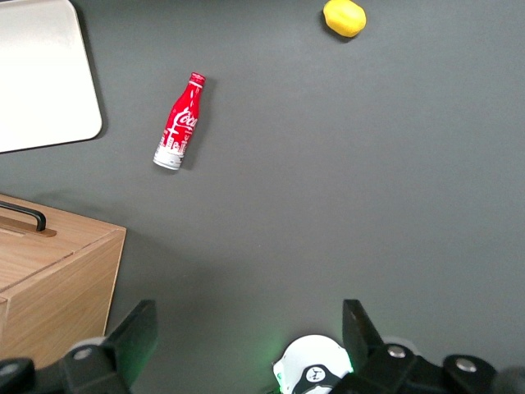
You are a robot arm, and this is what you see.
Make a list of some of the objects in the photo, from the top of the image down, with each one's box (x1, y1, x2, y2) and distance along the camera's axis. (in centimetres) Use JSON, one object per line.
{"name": "yellow lemon", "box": [323, 0, 366, 37], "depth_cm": 56.0}
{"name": "white tray", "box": [0, 0, 102, 152], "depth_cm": 62.4}
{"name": "red coca-cola bottle", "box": [153, 72, 205, 170], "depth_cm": 59.5}
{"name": "wooden box", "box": [0, 195, 126, 368], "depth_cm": 45.5}

